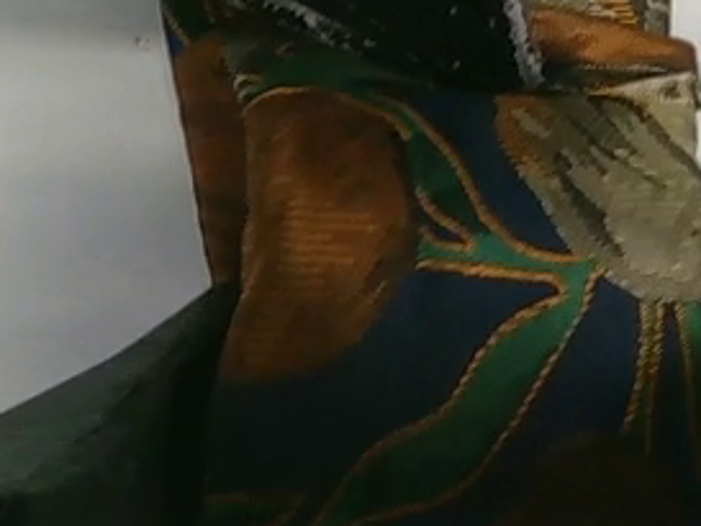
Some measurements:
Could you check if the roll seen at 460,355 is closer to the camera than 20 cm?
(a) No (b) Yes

b

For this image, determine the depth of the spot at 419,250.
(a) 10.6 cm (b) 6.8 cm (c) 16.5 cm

a

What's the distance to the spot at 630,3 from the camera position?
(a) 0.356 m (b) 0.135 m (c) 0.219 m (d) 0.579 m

b

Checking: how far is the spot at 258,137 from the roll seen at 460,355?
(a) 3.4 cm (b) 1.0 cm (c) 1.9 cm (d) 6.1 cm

a

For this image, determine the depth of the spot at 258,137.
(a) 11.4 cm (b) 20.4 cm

a

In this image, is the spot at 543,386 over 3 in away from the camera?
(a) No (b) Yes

b

